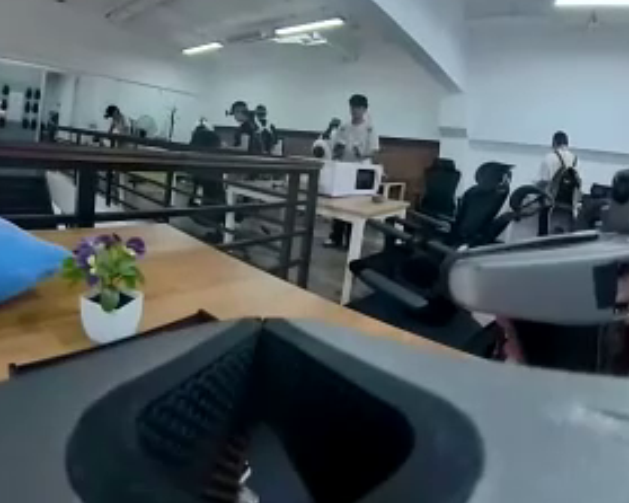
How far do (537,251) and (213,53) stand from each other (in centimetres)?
602.4

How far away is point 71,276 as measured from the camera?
402 mm

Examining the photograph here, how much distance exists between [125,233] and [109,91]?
4951 mm

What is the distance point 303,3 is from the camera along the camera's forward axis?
3895 mm

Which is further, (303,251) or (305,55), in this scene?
(305,55)

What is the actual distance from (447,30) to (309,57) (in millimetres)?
2382

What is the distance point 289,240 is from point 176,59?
181.61 inches

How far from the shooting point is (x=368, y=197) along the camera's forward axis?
259.7 centimetres

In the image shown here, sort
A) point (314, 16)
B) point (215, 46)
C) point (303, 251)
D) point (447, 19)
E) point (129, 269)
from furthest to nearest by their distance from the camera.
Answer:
point (215, 46) > point (314, 16) > point (447, 19) > point (303, 251) > point (129, 269)

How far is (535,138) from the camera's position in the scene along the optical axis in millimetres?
3842

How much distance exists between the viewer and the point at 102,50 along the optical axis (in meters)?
4.31

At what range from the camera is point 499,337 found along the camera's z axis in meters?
1.04

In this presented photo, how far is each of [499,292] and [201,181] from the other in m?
2.87

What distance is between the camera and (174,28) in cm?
453.8

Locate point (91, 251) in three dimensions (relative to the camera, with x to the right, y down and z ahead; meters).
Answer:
(-0.293, 0.014, 0.402)

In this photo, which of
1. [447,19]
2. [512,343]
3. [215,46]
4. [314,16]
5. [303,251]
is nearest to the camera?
[512,343]

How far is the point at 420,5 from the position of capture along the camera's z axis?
2.54 meters

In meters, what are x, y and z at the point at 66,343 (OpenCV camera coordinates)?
(-0.331, 0.149, 0.410)

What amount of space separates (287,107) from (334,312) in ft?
16.53

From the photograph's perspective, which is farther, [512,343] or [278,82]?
[278,82]

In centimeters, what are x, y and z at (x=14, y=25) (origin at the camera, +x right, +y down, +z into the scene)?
(-449.7, -311.5, 310.1)

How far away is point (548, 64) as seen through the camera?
137.17 inches
